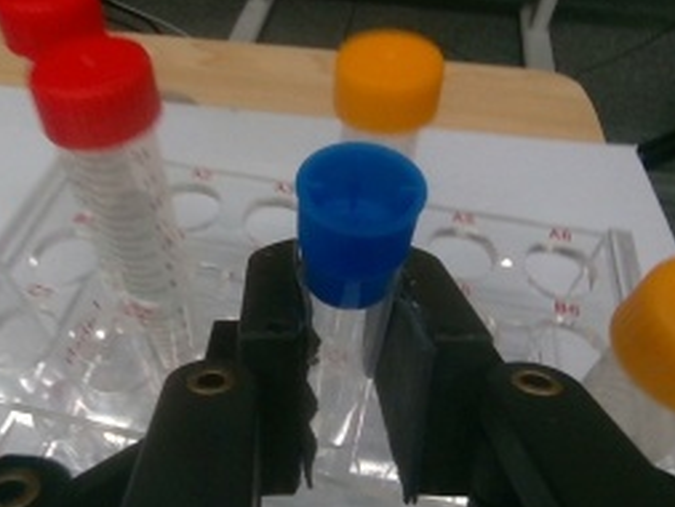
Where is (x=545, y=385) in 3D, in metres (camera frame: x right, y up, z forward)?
(0.025, -0.016, 0.073)

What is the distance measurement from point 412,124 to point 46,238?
0.095 meters

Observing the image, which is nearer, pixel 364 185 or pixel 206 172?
pixel 364 185

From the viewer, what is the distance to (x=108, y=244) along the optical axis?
0.388ft

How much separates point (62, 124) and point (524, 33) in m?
1.657

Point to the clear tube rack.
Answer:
(529,268)

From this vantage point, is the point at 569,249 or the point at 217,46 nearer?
the point at 569,249

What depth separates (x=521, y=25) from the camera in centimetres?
160.1

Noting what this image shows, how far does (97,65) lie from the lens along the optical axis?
0.093 meters

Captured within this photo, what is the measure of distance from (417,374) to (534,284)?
3.10 inches

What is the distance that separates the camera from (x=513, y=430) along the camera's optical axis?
0.208 ft

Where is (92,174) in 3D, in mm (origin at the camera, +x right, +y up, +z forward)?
(-44, 14, 101)

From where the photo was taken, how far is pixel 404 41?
0.115 meters

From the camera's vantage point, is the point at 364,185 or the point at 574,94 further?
the point at 574,94

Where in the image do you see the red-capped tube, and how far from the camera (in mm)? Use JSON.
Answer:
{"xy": [118, 209], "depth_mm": 109}

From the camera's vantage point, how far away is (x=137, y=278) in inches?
4.93

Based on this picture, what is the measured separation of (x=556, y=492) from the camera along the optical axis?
0.054 meters

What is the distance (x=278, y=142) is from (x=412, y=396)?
0.220m

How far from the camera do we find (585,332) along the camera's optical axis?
0.450ft
